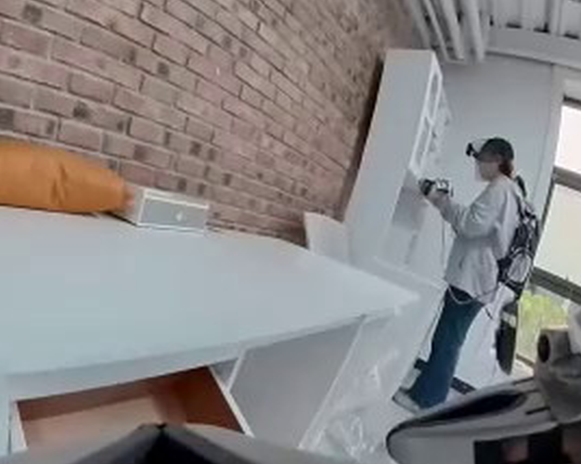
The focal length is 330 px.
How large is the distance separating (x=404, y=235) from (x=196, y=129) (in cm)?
190.5

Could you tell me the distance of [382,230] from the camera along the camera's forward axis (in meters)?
1.850

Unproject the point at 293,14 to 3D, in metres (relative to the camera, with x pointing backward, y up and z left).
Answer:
(-1.230, 0.845, -0.060)

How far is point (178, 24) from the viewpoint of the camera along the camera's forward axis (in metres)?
0.812

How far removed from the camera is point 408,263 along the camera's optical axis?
8.732 ft

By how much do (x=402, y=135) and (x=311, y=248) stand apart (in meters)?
0.872

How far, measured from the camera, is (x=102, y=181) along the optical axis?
1.869 feet

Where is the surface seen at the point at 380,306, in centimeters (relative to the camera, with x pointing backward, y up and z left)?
(-79.8, -17.1, -21.6)

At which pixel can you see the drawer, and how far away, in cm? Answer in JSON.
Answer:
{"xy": [115, 413], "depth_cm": 37.0}

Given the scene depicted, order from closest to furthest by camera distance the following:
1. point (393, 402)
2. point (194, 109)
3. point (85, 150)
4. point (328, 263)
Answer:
point (85, 150) → point (194, 109) → point (328, 263) → point (393, 402)

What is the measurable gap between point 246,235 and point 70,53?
2.736 ft

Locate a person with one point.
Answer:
(473, 259)

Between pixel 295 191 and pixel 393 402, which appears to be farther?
pixel 393 402

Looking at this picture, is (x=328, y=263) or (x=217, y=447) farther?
(x=328, y=263)

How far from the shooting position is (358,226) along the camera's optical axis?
191.2cm

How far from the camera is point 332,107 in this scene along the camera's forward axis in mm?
1659

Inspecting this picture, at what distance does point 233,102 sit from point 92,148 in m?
0.524

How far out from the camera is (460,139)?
119.86 inches

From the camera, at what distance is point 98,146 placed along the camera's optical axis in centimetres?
70.5
